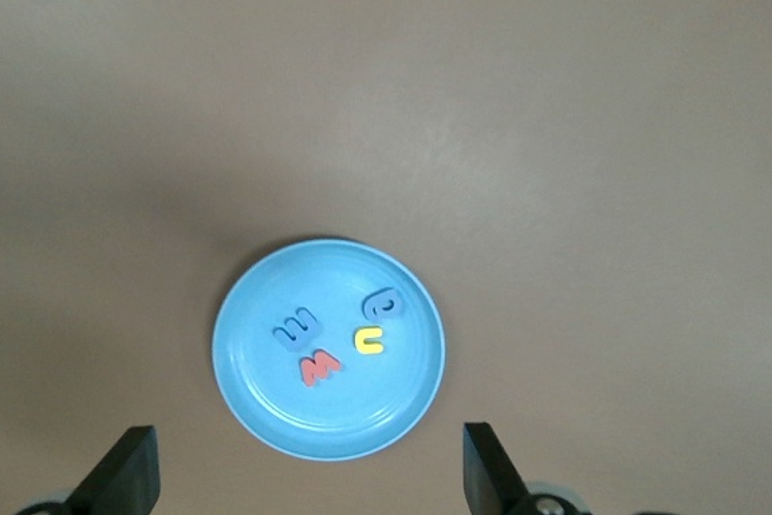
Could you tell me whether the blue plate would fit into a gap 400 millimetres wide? yes
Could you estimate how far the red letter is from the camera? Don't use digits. four hundred fifty-three millimetres
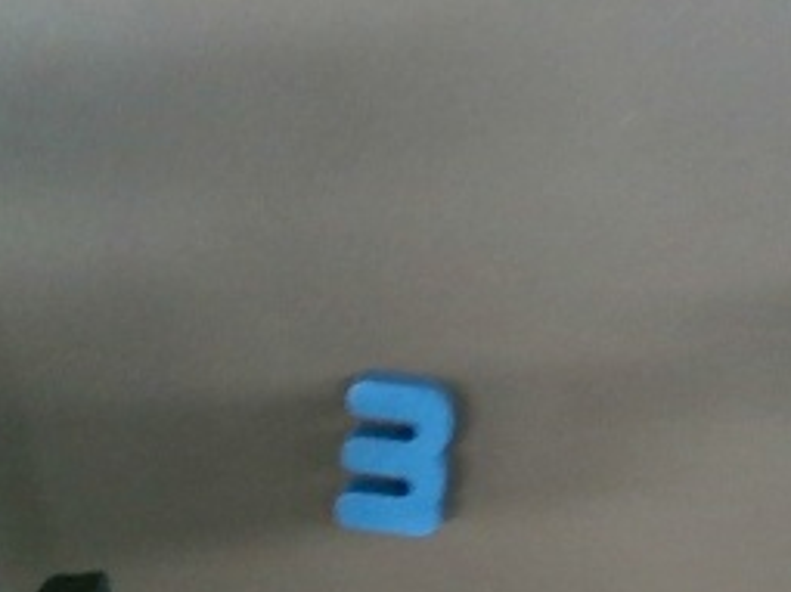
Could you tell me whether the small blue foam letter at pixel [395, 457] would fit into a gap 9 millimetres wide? no
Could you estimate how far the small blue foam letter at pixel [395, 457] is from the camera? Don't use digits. two hundred seventy-one millimetres
